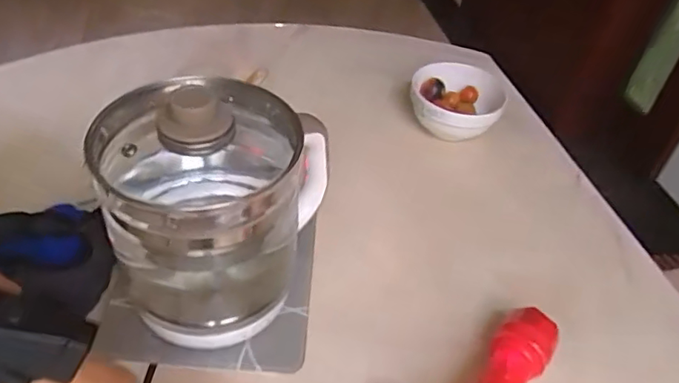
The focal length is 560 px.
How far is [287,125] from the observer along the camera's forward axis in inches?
17.69

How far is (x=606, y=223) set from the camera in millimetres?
665

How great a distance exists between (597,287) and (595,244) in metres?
0.063

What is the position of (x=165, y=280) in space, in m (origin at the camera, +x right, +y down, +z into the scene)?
(-0.139, 0.071, 0.445)

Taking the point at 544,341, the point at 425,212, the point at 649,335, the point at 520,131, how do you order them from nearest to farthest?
the point at 544,341
the point at 649,335
the point at 425,212
the point at 520,131

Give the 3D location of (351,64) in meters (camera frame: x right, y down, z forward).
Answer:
(0.020, -0.202, 0.895)

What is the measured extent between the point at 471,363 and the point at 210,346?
0.787 ft

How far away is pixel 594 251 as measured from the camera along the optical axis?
2.077 feet

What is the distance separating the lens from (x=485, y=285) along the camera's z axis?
597mm

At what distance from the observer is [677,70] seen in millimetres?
2060

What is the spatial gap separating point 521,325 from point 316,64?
561 mm

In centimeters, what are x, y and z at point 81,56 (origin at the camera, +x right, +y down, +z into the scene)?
(-38.7, -20.1, 83.6)

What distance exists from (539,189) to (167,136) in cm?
50.1

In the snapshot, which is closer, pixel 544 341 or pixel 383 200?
pixel 544 341

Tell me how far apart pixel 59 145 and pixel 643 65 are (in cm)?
211.9

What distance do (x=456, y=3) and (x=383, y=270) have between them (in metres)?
2.420

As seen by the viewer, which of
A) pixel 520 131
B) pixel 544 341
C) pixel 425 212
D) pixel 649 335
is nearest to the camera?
pixel 544 341

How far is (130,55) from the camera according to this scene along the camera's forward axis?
2.758 ft

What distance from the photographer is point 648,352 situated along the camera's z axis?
0.547m

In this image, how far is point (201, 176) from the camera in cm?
51.3

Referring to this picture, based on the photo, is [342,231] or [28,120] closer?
[342,231]

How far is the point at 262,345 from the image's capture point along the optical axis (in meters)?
0.494

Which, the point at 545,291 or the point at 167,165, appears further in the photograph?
the point at 545,291
